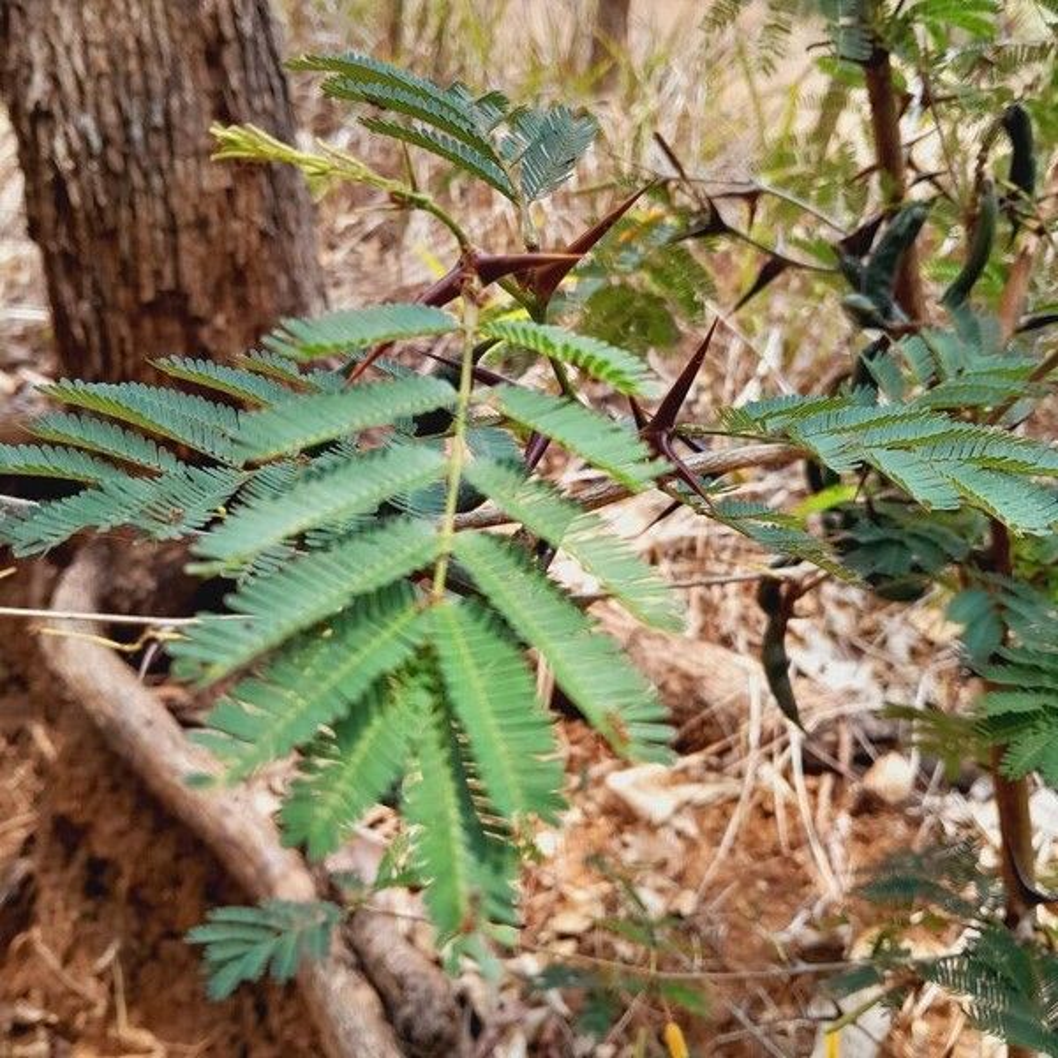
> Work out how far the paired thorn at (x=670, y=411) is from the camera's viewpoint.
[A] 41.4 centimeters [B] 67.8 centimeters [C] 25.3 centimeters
[C]
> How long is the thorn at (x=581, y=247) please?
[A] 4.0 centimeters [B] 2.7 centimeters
[B]
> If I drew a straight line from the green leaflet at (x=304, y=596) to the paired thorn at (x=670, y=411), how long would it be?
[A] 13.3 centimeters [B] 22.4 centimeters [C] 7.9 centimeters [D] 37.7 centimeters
[C]
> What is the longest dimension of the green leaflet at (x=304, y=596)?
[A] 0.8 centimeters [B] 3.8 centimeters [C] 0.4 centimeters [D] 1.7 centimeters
[B]
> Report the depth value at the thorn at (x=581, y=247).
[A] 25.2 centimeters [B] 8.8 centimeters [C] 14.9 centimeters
[A]
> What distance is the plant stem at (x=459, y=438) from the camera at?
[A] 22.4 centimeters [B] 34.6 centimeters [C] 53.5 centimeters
[A]
